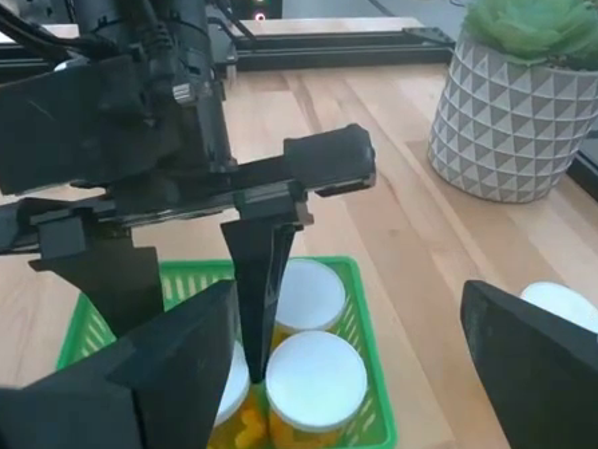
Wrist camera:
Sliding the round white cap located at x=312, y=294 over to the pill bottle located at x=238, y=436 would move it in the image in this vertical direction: down.
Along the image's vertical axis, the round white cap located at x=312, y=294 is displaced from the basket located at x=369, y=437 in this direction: up.
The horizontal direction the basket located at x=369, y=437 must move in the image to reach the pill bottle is left.
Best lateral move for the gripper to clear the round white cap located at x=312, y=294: right.
